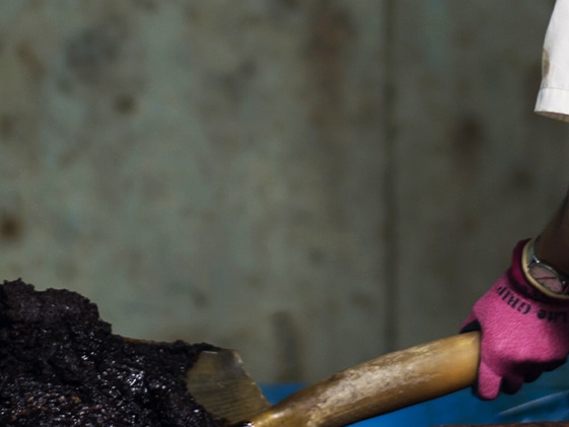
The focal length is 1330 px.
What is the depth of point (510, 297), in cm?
131.1
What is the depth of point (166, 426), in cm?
128.3
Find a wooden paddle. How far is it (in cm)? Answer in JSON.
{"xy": [364, 379], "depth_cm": 133.8}
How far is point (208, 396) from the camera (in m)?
1.387
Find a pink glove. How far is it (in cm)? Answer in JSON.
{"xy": [520, 331], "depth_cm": 130.3}
